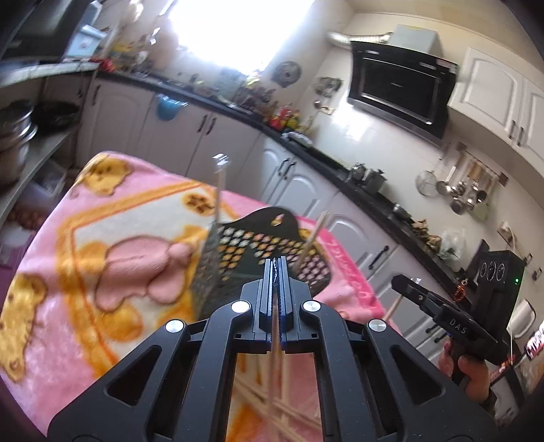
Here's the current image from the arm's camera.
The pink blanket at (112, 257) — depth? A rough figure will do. I'd estimate 24 cm.
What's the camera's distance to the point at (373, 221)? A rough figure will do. Roughly 82 cm from the viewpoint.
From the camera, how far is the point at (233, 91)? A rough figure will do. Somewhere near 164 cm.
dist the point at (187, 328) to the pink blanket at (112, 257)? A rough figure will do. Around 27 cm, point to point.
